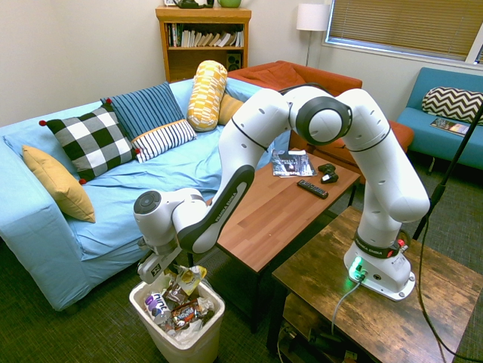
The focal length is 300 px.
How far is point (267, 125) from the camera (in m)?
0.65
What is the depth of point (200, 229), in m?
0.68
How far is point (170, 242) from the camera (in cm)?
78.2
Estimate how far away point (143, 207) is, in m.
0.70
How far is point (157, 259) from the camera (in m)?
0.81
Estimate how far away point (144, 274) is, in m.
0.79
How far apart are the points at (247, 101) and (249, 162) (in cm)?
13.5
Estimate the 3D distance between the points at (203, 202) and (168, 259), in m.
0.22
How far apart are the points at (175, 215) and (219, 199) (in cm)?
13.7
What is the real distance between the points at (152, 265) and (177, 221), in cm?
16.9
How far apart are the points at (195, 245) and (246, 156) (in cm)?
23.6
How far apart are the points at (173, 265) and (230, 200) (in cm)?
35.9
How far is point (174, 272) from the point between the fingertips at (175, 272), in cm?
2.6
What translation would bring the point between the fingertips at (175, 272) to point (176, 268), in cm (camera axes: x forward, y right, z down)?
-2.4, 1.0, -2.1
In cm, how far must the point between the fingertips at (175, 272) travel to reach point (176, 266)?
4.3
